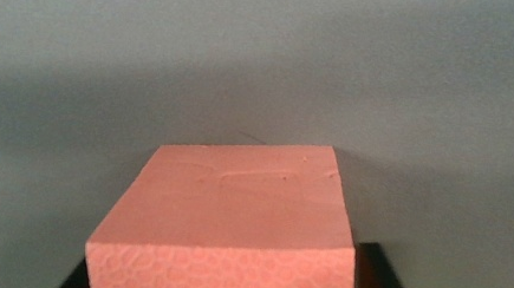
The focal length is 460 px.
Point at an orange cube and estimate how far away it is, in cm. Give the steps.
Location: (221, 259)
Edges: (86, 257), (355, 257)
Apparent size = 355 − 86 = 269 px
True size ≈ 6.0 cm
Distance from the camera = focal length × true size ÷ apparent size = 460 × 6.0 ÷ 269 = 10.3 cm
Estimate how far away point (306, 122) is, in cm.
15.6
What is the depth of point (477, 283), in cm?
16.4
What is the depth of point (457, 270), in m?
0.164
